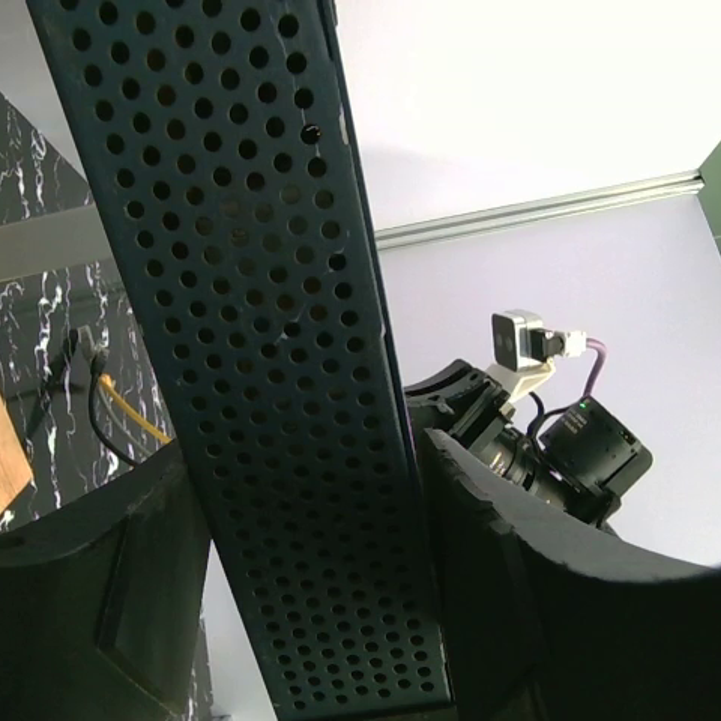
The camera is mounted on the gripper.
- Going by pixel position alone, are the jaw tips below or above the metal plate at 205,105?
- below
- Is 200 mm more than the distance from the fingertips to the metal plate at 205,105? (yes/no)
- yes
